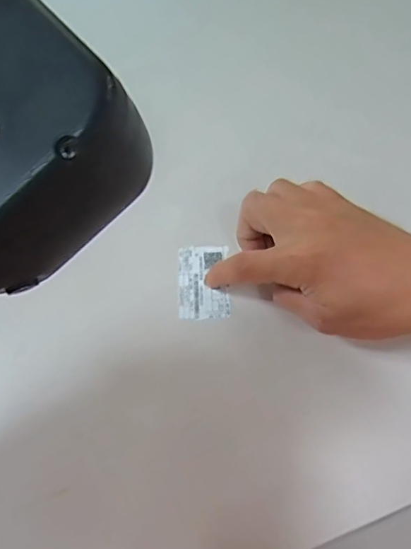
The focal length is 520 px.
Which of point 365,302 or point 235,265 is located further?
point 235,265

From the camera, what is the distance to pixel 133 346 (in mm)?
368

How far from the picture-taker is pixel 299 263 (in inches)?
12.59

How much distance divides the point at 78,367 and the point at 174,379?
0.224 ft

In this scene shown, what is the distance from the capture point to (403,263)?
31.2 centimetres

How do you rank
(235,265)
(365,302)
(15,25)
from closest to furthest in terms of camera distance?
1. (15,25)
2. (365,302)
3. (235,265)

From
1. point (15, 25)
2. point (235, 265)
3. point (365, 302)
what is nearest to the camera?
point (15, 25)

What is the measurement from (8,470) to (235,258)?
0.664 ft

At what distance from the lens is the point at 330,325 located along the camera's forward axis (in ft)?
1.09

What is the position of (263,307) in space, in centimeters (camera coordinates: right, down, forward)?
(4.2, 2.4, 37.5)

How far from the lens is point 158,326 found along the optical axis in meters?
0.37

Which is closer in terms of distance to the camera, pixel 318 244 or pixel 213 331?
pixel 318 244

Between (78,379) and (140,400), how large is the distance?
0.152ft

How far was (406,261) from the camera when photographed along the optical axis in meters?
0.31

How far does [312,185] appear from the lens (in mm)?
371

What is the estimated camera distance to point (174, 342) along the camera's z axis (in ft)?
1.21

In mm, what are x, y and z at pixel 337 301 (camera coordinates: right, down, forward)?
(81, 17, 316)

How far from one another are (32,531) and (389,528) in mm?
234

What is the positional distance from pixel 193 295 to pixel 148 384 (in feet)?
0.24

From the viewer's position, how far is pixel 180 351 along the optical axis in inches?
14.43

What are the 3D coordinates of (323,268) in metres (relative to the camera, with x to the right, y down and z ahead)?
(0.071, -0.004, 0.313)

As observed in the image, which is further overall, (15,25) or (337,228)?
(337,228)

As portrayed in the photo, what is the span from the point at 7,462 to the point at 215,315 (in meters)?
0.17
